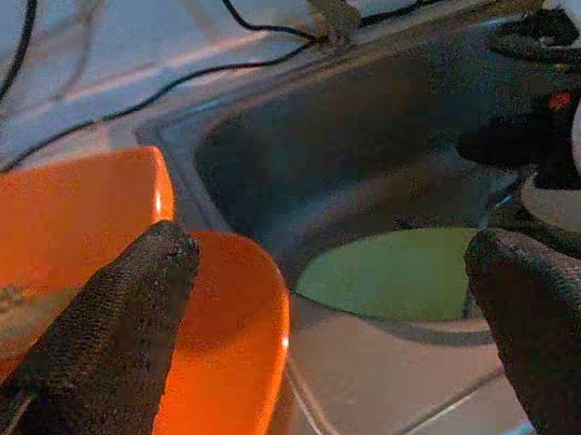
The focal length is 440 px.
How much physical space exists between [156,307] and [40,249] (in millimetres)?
206

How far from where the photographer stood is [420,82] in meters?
0.526

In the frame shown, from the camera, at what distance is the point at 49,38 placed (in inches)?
17.04

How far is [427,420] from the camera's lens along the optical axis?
160 mm

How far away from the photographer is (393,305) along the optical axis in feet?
1.309

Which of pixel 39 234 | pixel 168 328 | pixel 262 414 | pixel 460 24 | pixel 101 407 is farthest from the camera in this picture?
pixel 460 24

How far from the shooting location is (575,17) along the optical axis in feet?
0.742

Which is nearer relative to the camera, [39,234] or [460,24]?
[39,234]

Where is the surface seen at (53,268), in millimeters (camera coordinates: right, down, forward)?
(-133, 29, 246)

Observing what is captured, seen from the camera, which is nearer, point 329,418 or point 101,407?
point 101,407

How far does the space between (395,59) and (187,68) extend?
24.2 centimetres

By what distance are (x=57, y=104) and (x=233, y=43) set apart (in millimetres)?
206

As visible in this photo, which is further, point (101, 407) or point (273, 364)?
point (273, 364)

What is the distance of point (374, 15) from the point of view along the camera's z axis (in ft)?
1.866

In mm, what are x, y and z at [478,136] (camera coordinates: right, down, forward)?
(122, -53, 284)

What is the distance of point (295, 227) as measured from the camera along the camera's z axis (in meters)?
0.515

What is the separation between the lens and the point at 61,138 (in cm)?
46.6

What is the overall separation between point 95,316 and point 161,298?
0.017 m

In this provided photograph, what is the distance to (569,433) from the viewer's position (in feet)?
0.224

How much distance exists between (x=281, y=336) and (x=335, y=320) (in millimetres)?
49

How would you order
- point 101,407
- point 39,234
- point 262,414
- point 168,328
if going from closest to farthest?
point 101,407
point 168,328
point 262,414
point 39,234

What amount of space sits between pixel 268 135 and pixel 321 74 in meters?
0.090

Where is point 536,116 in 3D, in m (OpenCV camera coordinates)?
(0.146, -0.060, 0.257)
